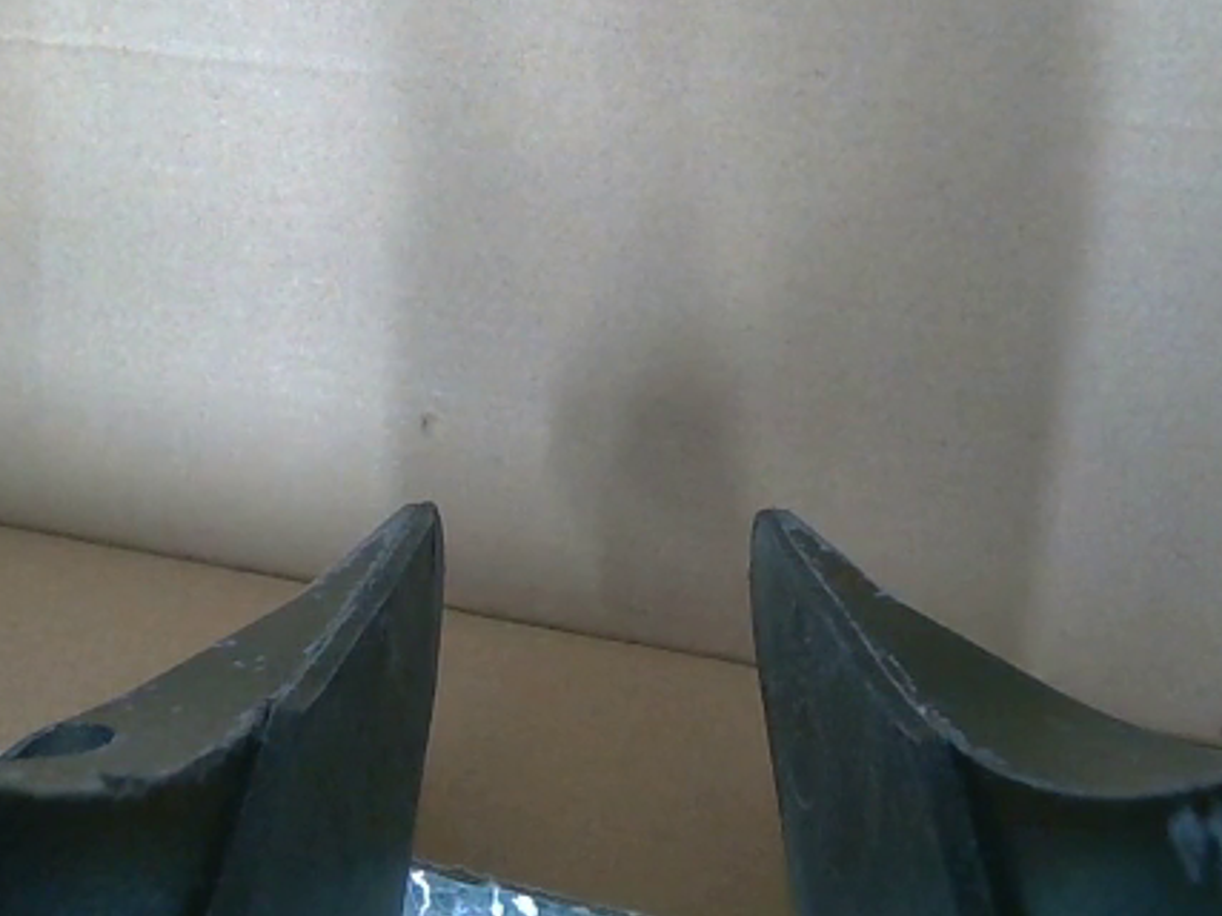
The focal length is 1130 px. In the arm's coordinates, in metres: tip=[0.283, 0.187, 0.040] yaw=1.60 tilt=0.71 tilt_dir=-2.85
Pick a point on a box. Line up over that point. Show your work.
Box: at (922, 121)
Spot straight below the gripper: (635, 479)
Offset right in the image: about 0.042 m
Offset up in the image: about 0.054 m
Image right, in the arm's axes = (cos(yaw), sin(yaw)) = (cos(1.60), sin(1.60)) = (-0.029, 1.000)
Image up, in the arm's axes = (-sin(yaw), cos(yaw)) = (-1.000, -0.029)
Move = offset right * image right + offset up * image up = 0.042 * (-0.029, 1.000) + 0.054 * (-1.000, -0.029) = (-0.055, 0.040) m
New position = tip + move = (0.283, 0.187) + (-0.055, 0.040) = (0.228, 0.227) m
Distance to move = sqrt((-0.055)^2 + 0.040^2) = 0.068 m
Lined up already (within 0.02 m)? 0.068 >= 0.02, so no
